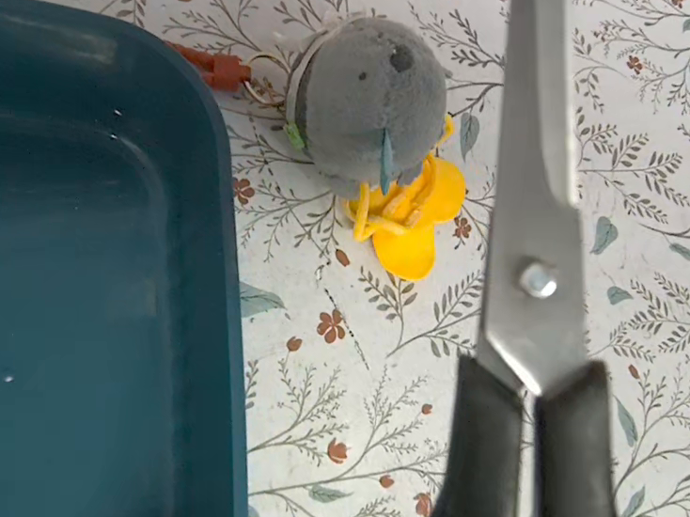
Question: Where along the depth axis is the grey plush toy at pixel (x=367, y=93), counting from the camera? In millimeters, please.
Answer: 284 millimeters

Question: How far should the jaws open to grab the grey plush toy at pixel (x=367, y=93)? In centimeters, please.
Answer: 7.2 centimeters

